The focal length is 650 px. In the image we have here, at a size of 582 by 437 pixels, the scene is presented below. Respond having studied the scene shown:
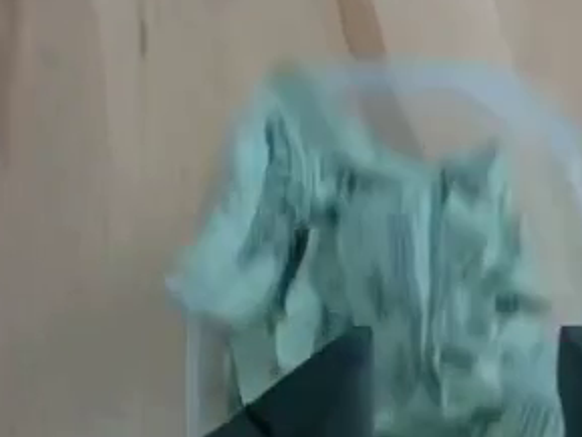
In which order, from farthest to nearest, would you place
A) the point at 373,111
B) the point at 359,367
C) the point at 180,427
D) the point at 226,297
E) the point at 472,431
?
the point at 373,111, the point at 180,427, the point at 226,297, the point at 472,431, the point at 359,367

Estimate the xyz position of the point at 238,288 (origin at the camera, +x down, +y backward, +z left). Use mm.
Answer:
(16, -149, 11)

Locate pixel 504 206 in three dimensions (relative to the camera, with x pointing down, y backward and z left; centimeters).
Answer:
(-0.3, -14.9, -5.0)

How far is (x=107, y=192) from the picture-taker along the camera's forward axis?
0.661ft

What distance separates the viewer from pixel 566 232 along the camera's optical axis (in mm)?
197

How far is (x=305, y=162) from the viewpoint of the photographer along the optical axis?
0.159m

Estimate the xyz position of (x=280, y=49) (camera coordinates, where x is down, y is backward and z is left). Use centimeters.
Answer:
(-5.4, -21.9, 0.2)

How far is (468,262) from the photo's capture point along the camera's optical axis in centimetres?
13.9

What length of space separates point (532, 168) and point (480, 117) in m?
0.024

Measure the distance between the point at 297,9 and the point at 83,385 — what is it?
0.133 meters

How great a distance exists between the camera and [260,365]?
0.479ft

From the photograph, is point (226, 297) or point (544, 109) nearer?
point (226, 297)

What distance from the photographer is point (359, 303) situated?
0.143 metres

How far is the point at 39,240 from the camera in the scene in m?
0.196

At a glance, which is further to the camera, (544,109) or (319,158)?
(544,109)

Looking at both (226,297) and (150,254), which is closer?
(226,297)

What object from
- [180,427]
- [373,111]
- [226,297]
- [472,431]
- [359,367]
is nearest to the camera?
[359,367]

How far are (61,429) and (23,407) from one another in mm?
11

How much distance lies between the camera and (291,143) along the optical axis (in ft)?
0.525

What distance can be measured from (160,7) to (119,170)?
58 mm

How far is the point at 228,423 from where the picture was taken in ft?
0.235

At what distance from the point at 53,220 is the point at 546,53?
16.6 centimetres

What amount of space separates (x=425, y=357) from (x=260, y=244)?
0.149ft
